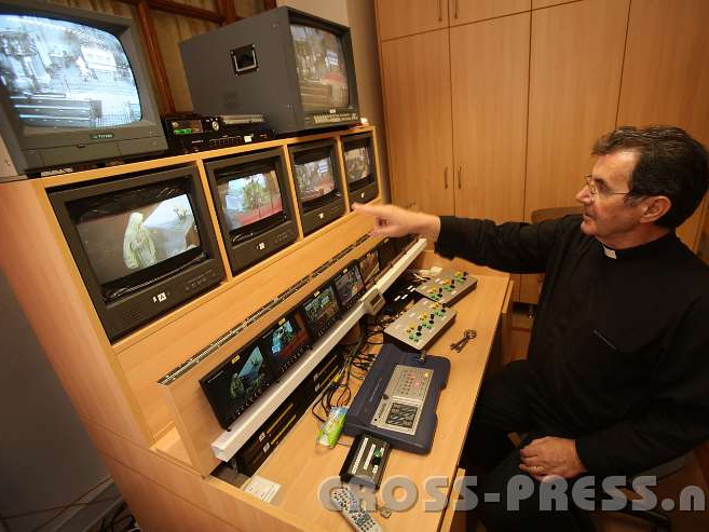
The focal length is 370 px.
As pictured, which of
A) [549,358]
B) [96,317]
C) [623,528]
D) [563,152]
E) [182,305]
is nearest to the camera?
[96,317]

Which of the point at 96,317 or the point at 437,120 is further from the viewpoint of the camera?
the point at 437,120

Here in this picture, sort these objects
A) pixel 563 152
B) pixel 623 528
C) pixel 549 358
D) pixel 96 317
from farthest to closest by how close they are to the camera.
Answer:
pixel 563 152 → pixel 623 528 → pixel 549 358 → pixel 96 317

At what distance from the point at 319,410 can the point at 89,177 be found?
3.14 ft

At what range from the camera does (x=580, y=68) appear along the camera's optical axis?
7.28 ft

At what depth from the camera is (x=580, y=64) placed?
7.26 feet

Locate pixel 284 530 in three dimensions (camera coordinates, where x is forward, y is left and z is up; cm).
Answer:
(87, 16, -62)

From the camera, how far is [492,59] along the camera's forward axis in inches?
94.5

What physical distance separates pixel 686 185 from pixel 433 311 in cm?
98

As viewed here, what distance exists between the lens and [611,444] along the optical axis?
1048 mm

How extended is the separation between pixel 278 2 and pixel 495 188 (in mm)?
1933

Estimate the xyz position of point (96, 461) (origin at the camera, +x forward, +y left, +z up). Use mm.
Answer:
(1759, 1194, -907)

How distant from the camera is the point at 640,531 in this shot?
1452mm

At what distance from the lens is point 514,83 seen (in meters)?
2.40

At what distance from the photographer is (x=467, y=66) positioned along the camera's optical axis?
8.13 feet

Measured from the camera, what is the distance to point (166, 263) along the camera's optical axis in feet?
3.24

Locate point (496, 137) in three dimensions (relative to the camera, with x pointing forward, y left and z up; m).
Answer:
(2.56, -1.00, 0.90)

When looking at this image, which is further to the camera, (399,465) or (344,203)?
(344,203)

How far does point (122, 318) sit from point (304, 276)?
655 millimetres

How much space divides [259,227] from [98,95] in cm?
54

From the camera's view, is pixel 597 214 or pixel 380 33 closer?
pixel 597 214

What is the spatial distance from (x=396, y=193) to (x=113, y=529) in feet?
8.86

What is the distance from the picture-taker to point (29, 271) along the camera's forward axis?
92 cm
